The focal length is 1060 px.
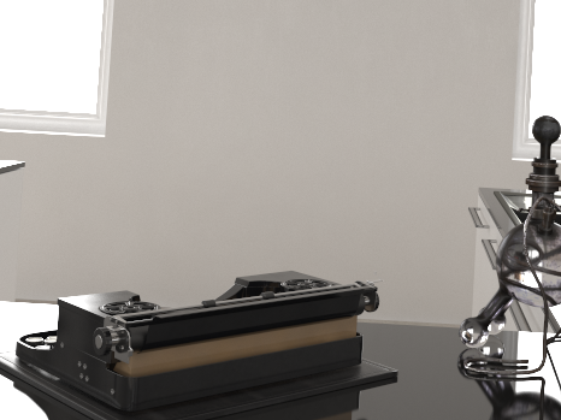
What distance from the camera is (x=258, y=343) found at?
1.23 meters

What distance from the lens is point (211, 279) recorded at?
5.54m

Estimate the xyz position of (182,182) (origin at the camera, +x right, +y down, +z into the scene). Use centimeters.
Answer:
(-49, -15, 549)

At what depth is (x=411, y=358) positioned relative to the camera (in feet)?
4.54

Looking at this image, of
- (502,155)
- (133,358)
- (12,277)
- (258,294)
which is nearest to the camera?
(133,358)

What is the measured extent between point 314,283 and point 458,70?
13.3 ft

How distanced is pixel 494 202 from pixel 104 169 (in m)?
2.94

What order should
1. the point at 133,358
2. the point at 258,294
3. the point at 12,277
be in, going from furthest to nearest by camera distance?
the point at 12,277 > the point at 258,294 > the point at 133,358

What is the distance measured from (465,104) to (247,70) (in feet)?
3.65

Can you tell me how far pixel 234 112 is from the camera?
542 cm

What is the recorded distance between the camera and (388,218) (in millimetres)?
5391

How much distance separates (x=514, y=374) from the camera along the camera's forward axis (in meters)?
1.31

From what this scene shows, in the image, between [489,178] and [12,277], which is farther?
[489,178]

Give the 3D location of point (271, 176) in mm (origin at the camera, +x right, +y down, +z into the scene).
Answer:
(-44, -171, 5435)

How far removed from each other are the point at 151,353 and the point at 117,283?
451cm

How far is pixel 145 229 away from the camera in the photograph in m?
5.54

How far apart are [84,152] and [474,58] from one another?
79.5 inches

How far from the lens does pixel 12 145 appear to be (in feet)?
18.3

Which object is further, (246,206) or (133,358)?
(246,206)

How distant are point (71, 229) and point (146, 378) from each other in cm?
456

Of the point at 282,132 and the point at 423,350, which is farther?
the point at 282,132

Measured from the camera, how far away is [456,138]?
17.4ft

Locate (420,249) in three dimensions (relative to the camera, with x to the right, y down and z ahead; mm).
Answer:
(701, 199, 5392)
